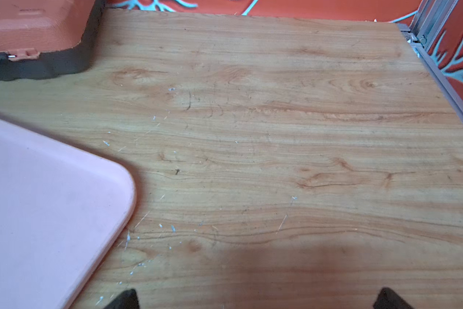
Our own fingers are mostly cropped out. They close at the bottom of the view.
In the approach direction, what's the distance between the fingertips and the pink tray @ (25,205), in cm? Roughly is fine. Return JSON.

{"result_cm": 8}

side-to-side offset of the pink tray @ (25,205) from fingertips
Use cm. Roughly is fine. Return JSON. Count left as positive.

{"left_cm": 17}

